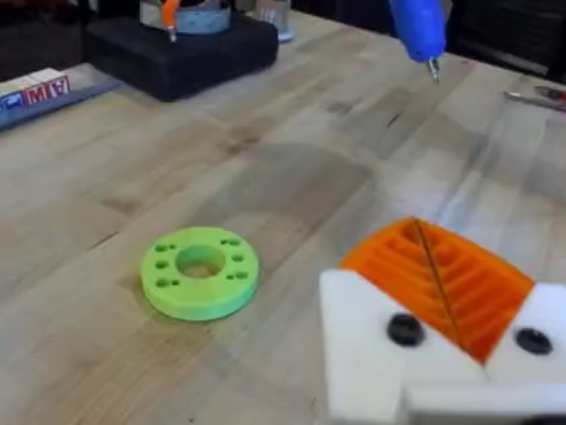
Need depth of the surface at (x=327, y=65) from the camera. Use centimeters. No need to be exact. Answer: 81 cm
When you look at this picture and think about how far things are from the camera, which would you say is nearer, the surface at (x=157, y=96) or the surface at (x=500, y=20)? Answer: the surface at (x=157, y=96)
Depth estimate for the surface at (x=124, y=254), please. Use centimeters. No need to be exact. Answer: 41 cm
The surface at (x=106, y=69) — depth? Use centimeters. No need to be exact. Answer: 69 cm
